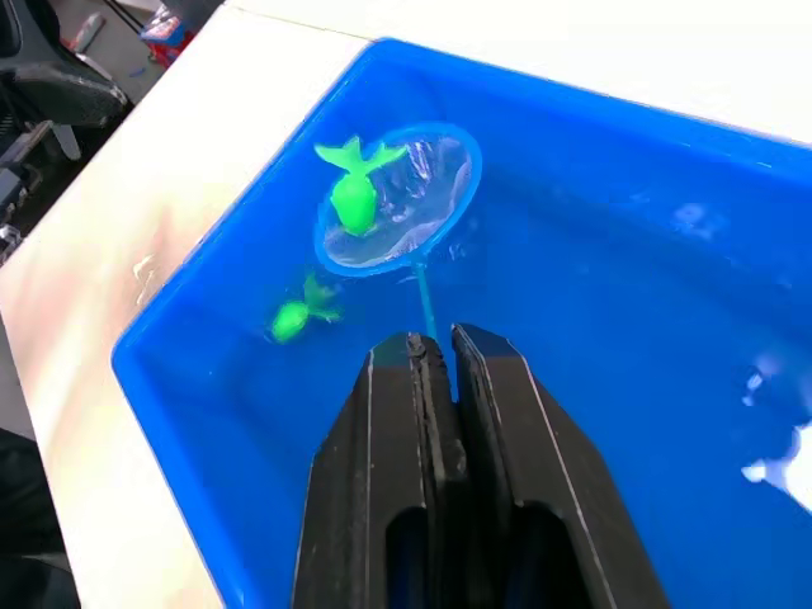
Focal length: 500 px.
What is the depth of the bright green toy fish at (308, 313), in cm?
25.0
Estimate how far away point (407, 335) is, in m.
0.086
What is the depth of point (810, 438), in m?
0.145
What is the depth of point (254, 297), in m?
0.244
